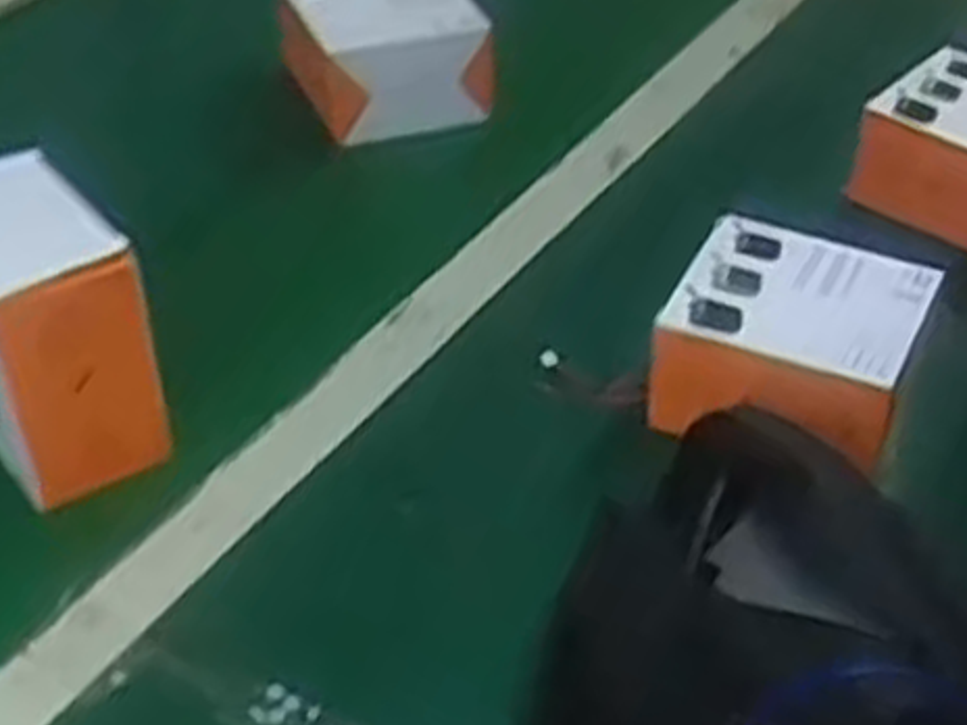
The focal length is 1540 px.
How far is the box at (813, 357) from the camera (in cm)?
73.4
